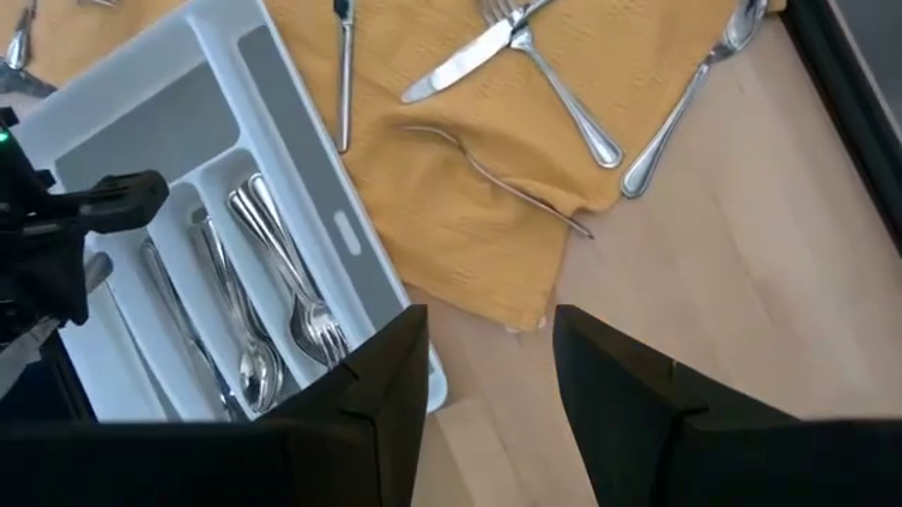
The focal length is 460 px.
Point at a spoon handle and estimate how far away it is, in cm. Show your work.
Location: (637, 178)
Edge pixels: (626, 197), (707, 63)
Size in the image = sqrt((707 - 626)^2 + (197 - 63)^2) = 157 px
Physical size: about 12.0 cm
Depth = focal length * physical size / size in the image = 460 * 12.0 / 157 = 35.2 cm
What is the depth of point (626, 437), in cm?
7.2
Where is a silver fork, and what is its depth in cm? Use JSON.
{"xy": [522, 41], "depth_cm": 37.7}
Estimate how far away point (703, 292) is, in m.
0.363
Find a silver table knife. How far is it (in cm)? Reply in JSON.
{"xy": [493, 41], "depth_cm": 38.0}
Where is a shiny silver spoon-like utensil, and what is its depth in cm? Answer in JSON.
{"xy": [743, 23], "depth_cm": 34.7}
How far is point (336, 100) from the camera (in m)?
0.406
